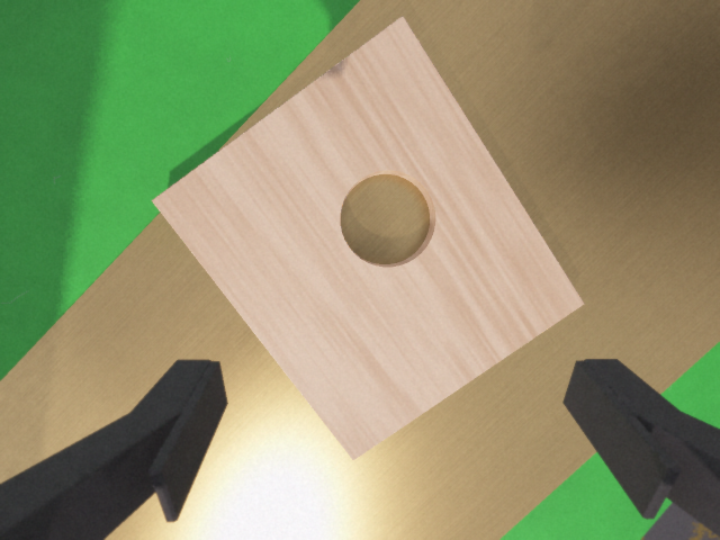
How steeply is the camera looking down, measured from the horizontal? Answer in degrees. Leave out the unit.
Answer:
83
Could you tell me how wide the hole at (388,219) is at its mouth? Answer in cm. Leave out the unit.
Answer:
5
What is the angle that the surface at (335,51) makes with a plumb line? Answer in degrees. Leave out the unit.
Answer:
90
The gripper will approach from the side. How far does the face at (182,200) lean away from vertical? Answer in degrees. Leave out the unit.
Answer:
90
